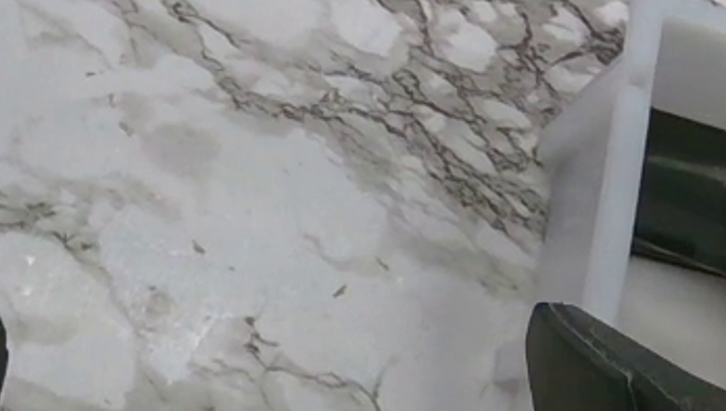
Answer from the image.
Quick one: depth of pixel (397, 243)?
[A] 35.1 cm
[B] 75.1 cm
A
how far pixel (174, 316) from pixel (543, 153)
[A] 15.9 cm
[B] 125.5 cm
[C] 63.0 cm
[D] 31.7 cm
A
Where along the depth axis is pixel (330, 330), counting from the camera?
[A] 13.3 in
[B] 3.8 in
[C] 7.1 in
A
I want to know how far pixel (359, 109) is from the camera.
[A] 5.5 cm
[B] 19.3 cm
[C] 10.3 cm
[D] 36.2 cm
D
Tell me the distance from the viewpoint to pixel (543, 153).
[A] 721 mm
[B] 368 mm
B
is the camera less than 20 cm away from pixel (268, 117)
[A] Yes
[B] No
B
